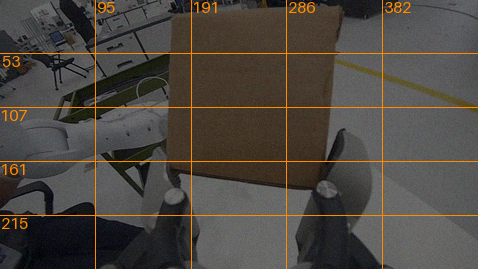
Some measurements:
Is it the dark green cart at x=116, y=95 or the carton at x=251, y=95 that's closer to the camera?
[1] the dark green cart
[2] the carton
2

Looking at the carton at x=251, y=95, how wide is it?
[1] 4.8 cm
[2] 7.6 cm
2

